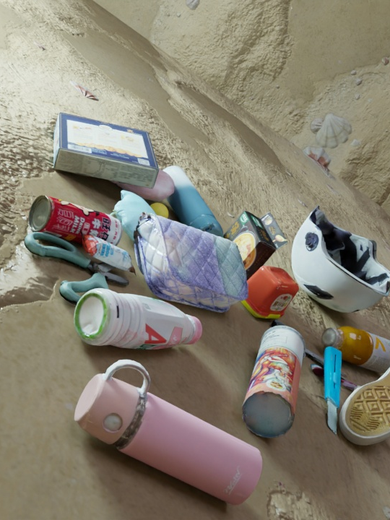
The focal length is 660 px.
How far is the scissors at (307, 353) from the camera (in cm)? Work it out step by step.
Edge pixels: (271, 321), (344, 381)
Physical size across the view ≈ 16.7 cm
Size in pixels = √((344 - 271)² + (381 - 321)²) = 94 px
Depth = focal length × physical size / size in pixels = 660 × 16.7 / 94 = 117.3 cm
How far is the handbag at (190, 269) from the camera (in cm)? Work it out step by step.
Edge pixels: (134, 249), (247, 286)
Physical size across the view ≈ 19.1 cm
Size in pixels = √((247 - 134)² + (286 - 249)²) = 119 px
Depth = focal length × physical size / size in pixels = 660 × 19.1 / 119 = 105.9 cm
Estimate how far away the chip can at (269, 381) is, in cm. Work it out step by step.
Edge pixels: (286, 325), (263, 438)
Physical size across the view ≈ 16.4 cm
Size in pixels = √((286 - 263)² + (438 - 325)²) = 115 px
Depth = focal length × physical size / size in pixels = 660 × 16.4 / 115 = 94.1 cm
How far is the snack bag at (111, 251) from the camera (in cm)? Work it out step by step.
Edge pixels: (82, 242), (133, 266)
Physical size across the view ≈ 8.1 cm
Size in pixels = √((133 - 82)² + (266 - 242)²) = 56 px
Depth = focal length × physical size / size in pixels = 660 × 8.1 / 56 = 95.5 cm
